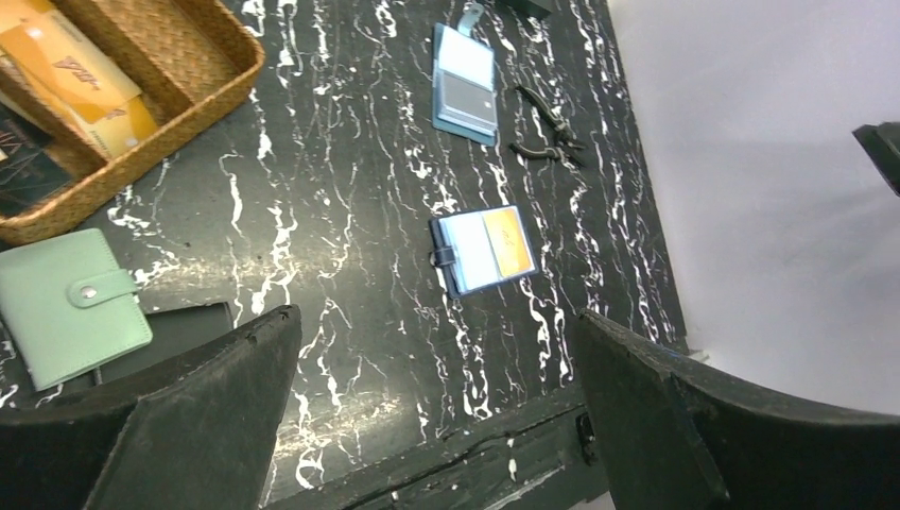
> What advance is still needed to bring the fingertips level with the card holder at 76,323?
Looks like 0.098m.
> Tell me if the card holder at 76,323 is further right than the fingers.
No.
